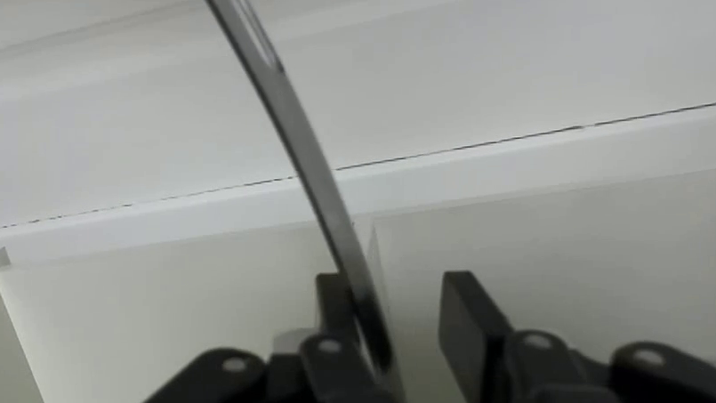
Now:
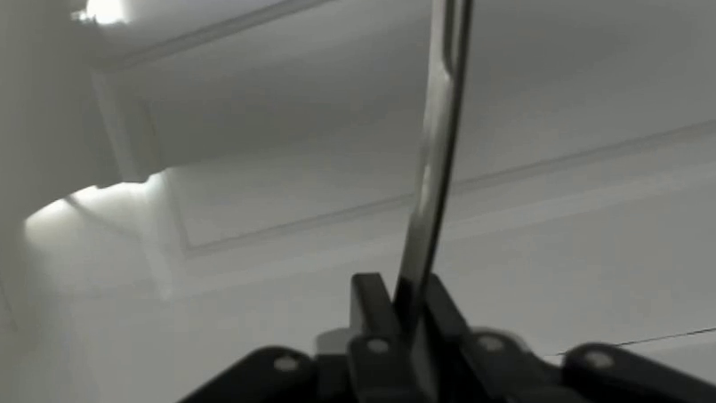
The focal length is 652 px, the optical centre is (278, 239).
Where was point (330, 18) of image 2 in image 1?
out of view
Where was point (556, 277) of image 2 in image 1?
[340, 90]
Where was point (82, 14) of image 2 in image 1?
out of view
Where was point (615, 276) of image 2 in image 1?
[395, 90]
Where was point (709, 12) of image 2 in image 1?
out of view
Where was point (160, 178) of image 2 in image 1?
out of view
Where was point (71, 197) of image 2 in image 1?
out of view
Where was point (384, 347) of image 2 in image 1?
on the gripper
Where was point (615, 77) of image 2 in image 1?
out of view
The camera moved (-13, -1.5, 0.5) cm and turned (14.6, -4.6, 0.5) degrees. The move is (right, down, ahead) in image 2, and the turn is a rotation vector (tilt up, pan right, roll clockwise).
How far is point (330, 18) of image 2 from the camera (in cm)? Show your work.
In image 1: out of view, so can't triangulate
Depth ≈ 50.7 cm
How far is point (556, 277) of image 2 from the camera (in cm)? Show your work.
In image 1: (340, 90)
Lens distortion: small
Without the rotation = (340, 90) rotated by (-14.6, 4.6, -0.5) degrees = (391, 257)
Disparity in x = 391 - 556 = -165 px
Pixels from centre = 391 - 278 = 113 px
Depth = (focal length × move right - pixels from centre × move ahead) / disparity = (652 × (-13) - 113 × 0.5) / (-165) = (-8476 - 56.5) / (-165) = -8532.5 / (-165) = 51.7 cm
